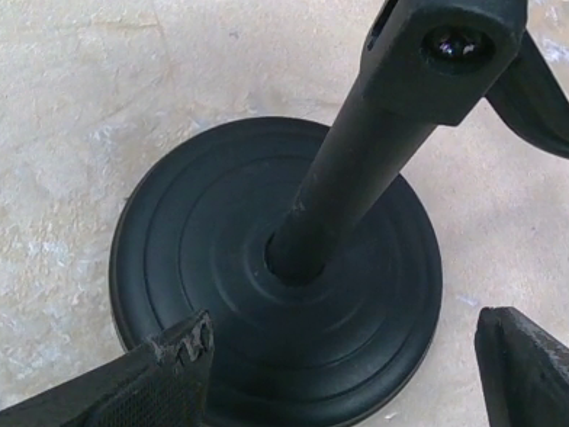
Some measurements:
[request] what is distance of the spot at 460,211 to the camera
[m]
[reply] 0.244
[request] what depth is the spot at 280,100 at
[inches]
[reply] 9.7
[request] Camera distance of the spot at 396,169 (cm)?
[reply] 12.6
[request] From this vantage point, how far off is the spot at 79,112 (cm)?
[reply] 23.1
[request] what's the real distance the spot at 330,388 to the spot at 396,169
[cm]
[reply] 9.6
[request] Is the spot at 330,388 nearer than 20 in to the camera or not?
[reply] Yep.
